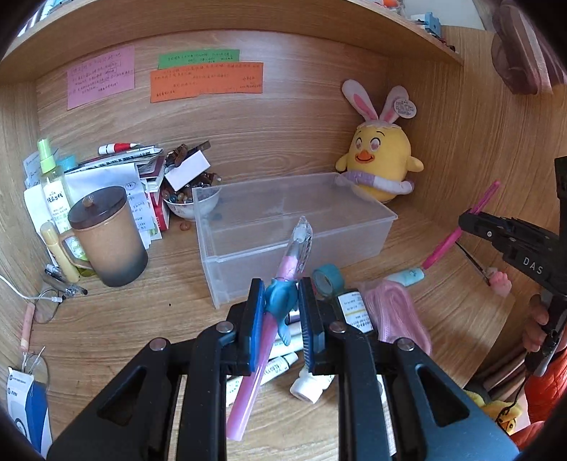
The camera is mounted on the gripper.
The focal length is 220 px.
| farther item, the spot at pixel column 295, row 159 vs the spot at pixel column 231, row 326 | spot at pixel column 295, row 159 |
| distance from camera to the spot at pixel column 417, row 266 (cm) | 30.5 |
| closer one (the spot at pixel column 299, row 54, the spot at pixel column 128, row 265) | spot at pixel column 128, row 265 |
